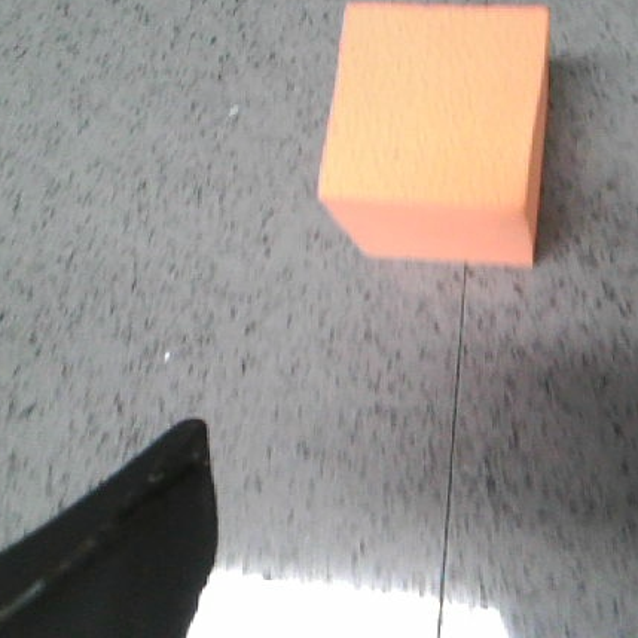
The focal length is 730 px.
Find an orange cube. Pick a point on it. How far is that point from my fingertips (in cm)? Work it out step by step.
Where the fingertips would meet: pixel (442, 464), depth ≈ 11.7 cm
Orange cube: pixel (430, 176), depth ≈ 20.3 cm
Ahead = object depth - fingertip depth = 20.3 - 11.7 = 8.6 cm
Right of the fingertips ≈ -0.1 cm
Down from the fingertips ≈ -5.6 cm
Distance = √(ahead² + right² + down²) = √(8.6² + (-0.1)² + (-5.6)²) = 10.3 cm
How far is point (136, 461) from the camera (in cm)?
9.8
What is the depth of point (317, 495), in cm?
24.4
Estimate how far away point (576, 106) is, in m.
0.268
